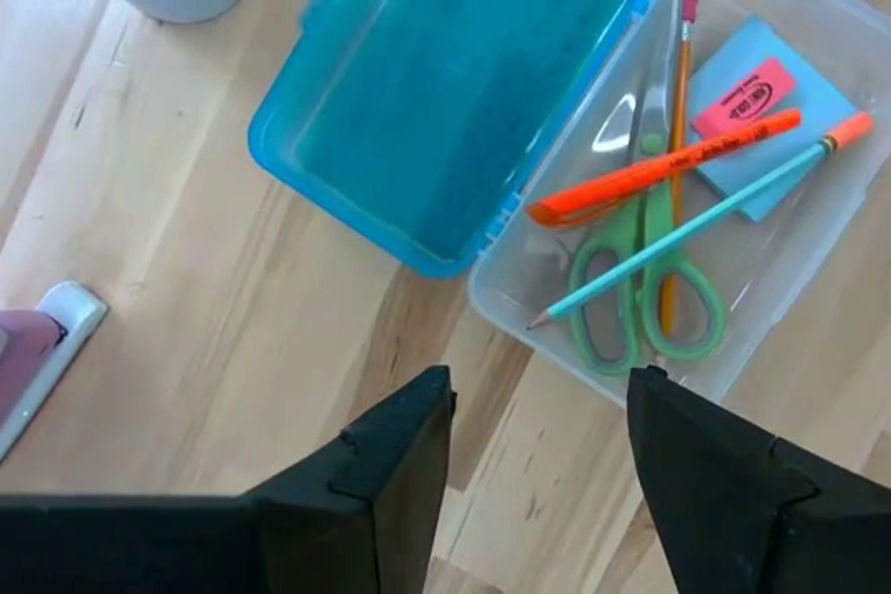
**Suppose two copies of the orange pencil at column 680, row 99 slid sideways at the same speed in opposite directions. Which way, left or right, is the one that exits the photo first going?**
Right

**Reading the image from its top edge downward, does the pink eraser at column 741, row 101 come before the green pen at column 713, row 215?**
Yes

